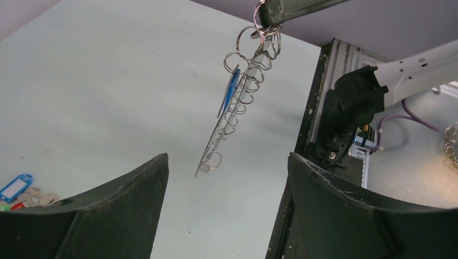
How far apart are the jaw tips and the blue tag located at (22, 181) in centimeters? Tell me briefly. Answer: roughly 41.4 cm
